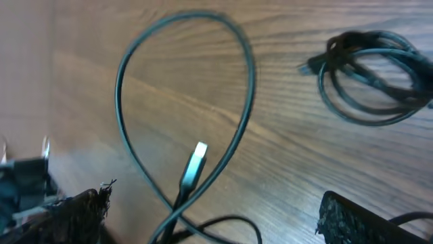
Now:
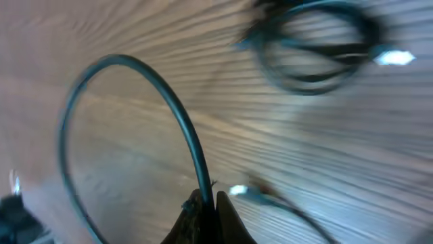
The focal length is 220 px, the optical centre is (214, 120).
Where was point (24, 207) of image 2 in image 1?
[48, 171]
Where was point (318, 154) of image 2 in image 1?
[356, 178]
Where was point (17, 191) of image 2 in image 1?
[46, 155]
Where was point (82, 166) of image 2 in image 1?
[119, 145]
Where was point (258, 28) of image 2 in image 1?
[323, 59]
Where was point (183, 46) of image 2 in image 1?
[248, 59]
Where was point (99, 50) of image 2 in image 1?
[166, 47]
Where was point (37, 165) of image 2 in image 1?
[73, 135]
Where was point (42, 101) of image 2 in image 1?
[95, 79]
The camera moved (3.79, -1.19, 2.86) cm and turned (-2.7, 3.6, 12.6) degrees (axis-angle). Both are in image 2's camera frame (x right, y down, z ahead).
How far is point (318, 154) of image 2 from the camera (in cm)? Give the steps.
In image 1: (356, 178)
Lens distortion: small
Corrected for the turn = (356, 178) rotated by (2.7, -3.6, -12.6) degrees = (344, 136)
Disparity in x = 344 - 318 = 26 px
Pixels from centre = 344 - 214 = 130 px
Depth = (focal length · move right - pixels from centre · move ahead) / disparity = (220 · 3.79 - 130 · 2.86) / 26 = (833.8 - 371.8) / 26 = 462 / 26 = 17.8 cm
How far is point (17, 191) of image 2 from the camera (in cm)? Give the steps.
In image 1: (46, 155)
Lens distortion: small
Corrected for the turn = (46, 155) rotated by (2.7, -3.6, -12.6) degrees = (36, 185)
Disparity in x = 36 - 17 = 19 px
Pixels from centre = 36 - 214 = -178 px
Depth = (focal length · move right - pixels from centre · move ahead) / disparity = (220 · 3.79 - (-178) · 2.86) / 19 = (833.8 - (-509.08)) / 19 = 1342.88 / 19 = 70.7 cm
